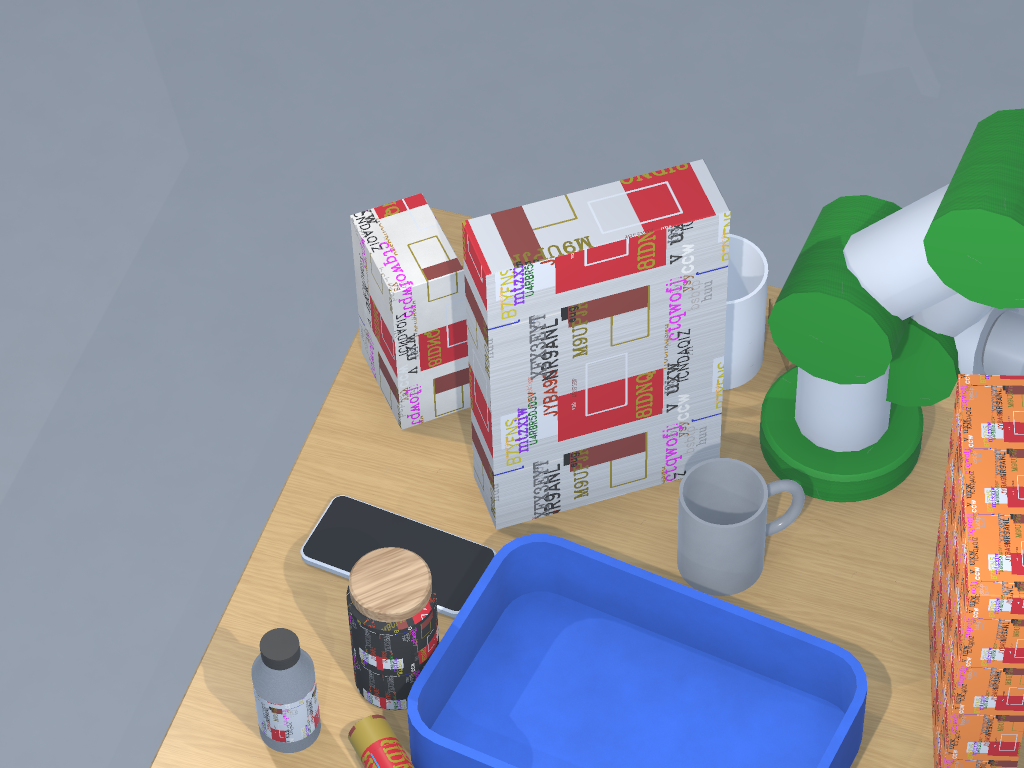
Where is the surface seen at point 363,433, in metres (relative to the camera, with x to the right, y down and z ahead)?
(-0.124, 0.041, 2.768)

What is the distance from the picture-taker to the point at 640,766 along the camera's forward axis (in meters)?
2.546

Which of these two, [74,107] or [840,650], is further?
[74,107]

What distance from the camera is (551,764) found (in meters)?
2.549

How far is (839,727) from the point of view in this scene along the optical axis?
2486 millimetres

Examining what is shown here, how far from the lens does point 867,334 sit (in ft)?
8.369

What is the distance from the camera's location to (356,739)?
2.540m

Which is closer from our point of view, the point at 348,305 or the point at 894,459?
the point at 894,459

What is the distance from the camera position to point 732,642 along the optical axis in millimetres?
2585

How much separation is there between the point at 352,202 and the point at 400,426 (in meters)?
1.086

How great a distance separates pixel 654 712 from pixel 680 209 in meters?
0.397

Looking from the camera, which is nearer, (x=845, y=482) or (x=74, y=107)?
(x=845, y=482)

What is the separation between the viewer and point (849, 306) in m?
2.535

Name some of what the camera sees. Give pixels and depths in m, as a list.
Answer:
- box (596, 341): 2.560 m
- phone (382, 528): 2.693 m

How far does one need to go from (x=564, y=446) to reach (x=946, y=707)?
1.289ft

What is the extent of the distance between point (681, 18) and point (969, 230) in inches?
63.98

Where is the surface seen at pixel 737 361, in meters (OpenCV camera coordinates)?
(0.189, -0.019, 2.766)

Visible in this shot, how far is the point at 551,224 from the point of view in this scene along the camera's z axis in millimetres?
2490
